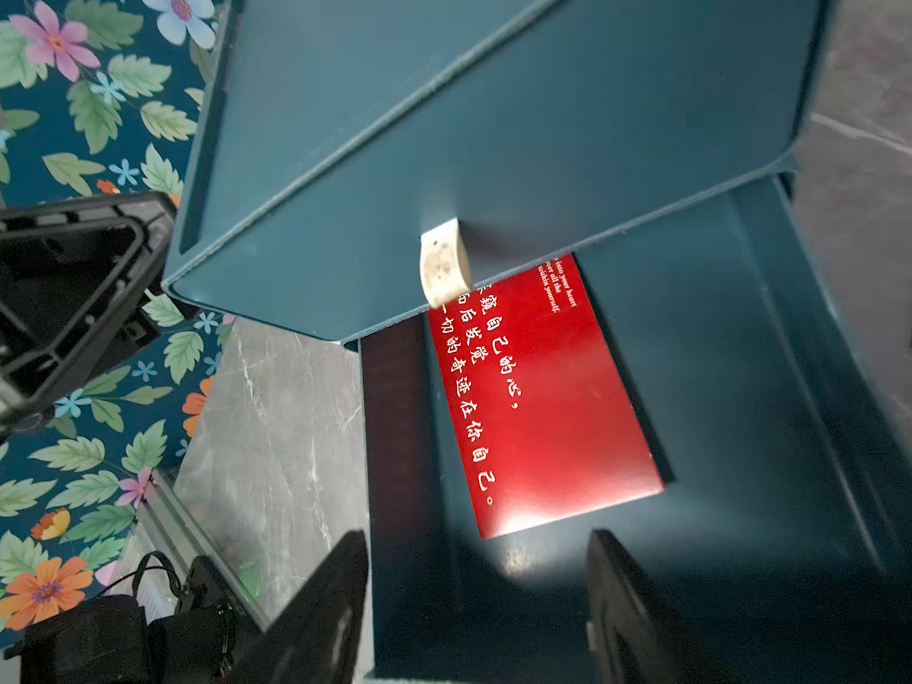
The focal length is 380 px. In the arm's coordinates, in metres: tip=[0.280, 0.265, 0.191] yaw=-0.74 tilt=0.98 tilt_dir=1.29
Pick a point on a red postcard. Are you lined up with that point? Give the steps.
Red postcard: pixel (546, 414)
Where the gripper would land if lowered straight down: (625, 522)
Error right in the picture ≈ -0.015 m
Error up in the picture ≈ 0.050 m
Picture right, in the arm's axes = (cos(yaw), sin(yaw)) = (cos(-0.74), sin(-0.74)) = (0.738, -0.674)
Picture up, in the arm's axes = (-sin(yaw), cos(yaw)) = (0.674, 0.738)
Move = error right × picture right + error up × picture up = -0.015 × (0.738, -0.674) + 0.050 × (0.674, 0.738) = (0.023, 0.047) m
New position = tip + move = (0.280, 0.265) + (0.023, 0.047) = (0.303, 0.312) m
Distance to move = √(0.023² + 0.047²) = 0.052 m
Lined up (within 0.02 m)? 0.052 ≥ 0.02, so no
